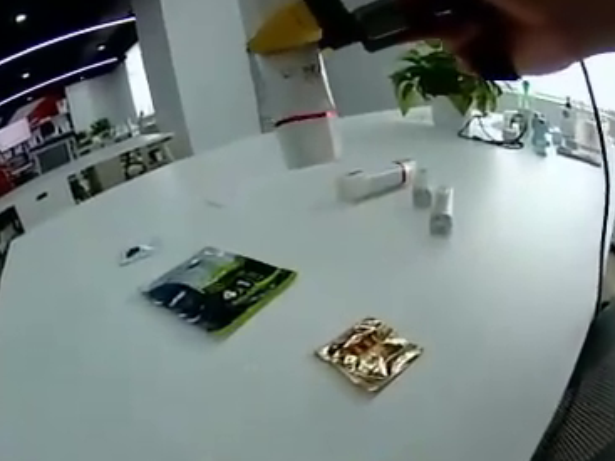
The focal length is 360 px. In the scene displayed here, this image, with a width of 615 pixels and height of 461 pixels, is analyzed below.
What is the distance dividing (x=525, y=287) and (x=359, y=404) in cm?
22.9

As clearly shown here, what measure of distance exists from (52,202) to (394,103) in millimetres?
2629

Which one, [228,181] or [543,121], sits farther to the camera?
[543,121]

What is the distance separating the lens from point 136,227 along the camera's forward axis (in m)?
0.604

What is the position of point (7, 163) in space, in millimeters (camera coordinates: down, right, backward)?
(-1187, -3811, -3368)

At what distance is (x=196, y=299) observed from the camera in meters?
0.351

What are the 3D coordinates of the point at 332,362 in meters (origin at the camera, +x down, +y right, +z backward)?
(0.100, 0.020, -0.255)

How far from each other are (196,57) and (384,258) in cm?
275.3

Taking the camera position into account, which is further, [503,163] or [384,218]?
[503,163]

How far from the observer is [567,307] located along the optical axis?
285mm

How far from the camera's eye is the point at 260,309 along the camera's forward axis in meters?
0.329

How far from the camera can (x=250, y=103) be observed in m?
2.969

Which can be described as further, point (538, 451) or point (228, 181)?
point (228, 181)

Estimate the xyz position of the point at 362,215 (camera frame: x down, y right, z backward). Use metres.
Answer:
(-0.023, 0.079, -0.505)

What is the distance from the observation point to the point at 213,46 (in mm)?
2586

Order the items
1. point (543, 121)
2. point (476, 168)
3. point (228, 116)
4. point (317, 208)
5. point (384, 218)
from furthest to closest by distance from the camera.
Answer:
point (228, 116) → point (543, 121) → point (476, 168) → point (317, 208) → point (384, 218)

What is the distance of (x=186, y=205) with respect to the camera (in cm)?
65.5

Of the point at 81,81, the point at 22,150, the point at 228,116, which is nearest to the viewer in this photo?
the point at 228,116

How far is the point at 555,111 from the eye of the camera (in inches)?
56.46

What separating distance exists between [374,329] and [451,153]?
2.279 feet

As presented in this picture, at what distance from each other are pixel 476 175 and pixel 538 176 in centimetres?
17.6

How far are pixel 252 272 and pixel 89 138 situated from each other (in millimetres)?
5418

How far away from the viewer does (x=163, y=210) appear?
661mm
